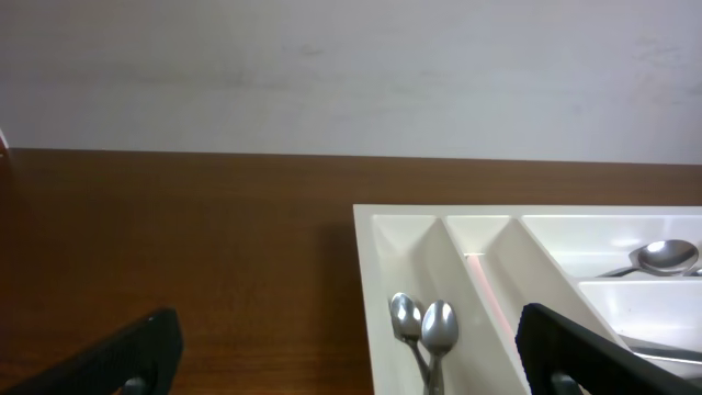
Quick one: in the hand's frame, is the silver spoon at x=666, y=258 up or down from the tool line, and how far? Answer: 15.2 cm down
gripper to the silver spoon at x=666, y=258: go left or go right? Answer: Right
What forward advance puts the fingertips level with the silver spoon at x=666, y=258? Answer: About 24.1 cm
